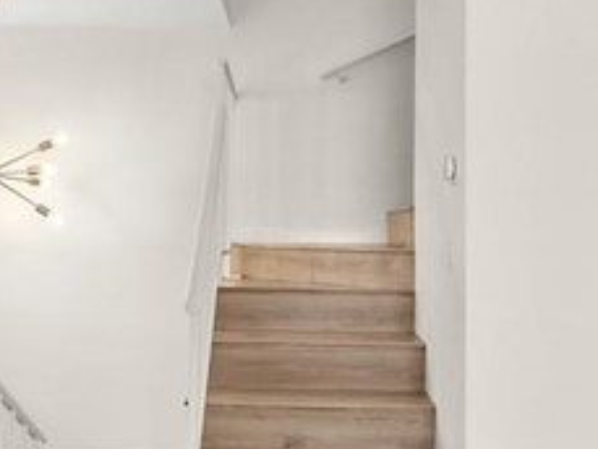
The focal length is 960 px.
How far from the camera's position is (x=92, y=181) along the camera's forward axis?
17.8 ft

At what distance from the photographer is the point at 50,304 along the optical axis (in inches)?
212

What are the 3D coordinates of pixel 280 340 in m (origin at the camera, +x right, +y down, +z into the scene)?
(-0.08, 0.49, 3.95)

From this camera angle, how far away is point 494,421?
2.98 meters

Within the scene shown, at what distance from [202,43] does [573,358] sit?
10.4ft

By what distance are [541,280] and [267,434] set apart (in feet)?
4.01

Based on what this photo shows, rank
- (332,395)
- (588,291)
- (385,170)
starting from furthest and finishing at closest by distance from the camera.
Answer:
(385,170) → (332,395) → (588,291)

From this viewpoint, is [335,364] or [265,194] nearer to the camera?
[335,364]

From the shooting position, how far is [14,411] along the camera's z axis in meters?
4.62

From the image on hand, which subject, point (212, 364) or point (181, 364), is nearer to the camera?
point (212, 364)

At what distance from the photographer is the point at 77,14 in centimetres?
506

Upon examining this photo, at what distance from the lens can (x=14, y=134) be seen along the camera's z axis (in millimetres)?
5401

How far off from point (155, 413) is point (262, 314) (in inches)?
57.0

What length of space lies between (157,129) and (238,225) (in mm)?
707

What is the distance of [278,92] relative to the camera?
5.37m

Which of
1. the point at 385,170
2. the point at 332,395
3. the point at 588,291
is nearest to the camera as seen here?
the point at 588,291

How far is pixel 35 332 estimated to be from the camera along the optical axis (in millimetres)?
5364

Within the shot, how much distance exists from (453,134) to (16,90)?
3.02 m

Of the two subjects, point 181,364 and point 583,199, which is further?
point 181,364

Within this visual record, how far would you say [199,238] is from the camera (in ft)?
10.5

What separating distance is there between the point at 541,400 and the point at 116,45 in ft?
11.2

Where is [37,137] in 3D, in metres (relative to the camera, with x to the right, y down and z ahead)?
(-1.46, -0.48, 5.41)

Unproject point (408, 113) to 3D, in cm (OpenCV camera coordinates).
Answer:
(60, -60, 535)
